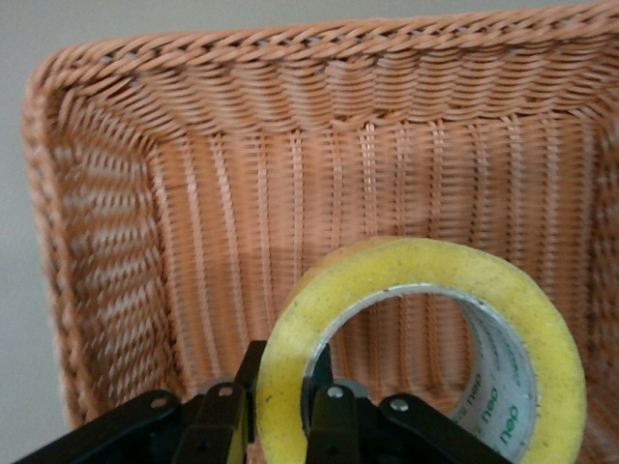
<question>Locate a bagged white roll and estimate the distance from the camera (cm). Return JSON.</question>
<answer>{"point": null, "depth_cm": null}</answer>
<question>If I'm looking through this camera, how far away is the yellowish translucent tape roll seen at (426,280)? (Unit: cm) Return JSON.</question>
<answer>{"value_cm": 12.2}</answer>
